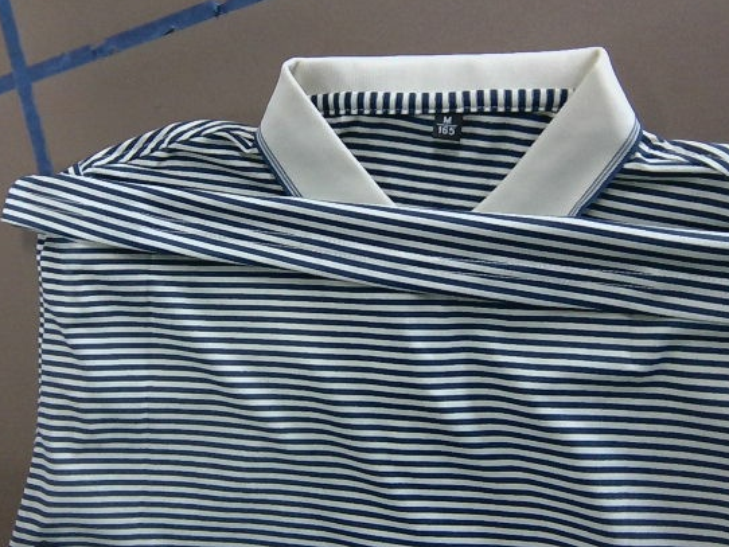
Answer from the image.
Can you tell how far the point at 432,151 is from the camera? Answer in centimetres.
The z-distance from the camera to the point at 432,151 is 32.4 centimetres.
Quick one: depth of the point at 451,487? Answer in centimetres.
The z-distance from the camera to the point at 451,487 is 32.2 centimetres.
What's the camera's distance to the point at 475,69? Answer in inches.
The point at 475,69 lies at roughly 12.3 inches from the camera.
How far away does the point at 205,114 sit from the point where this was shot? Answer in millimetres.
In this image, the depth of the point at 205,114 is roughly 341 millimetres.
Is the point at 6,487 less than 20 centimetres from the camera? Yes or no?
no
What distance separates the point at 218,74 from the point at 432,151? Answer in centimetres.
The direct distance between the point at 218,74 and the point at 432,151 works out to 12.4 centimetres.
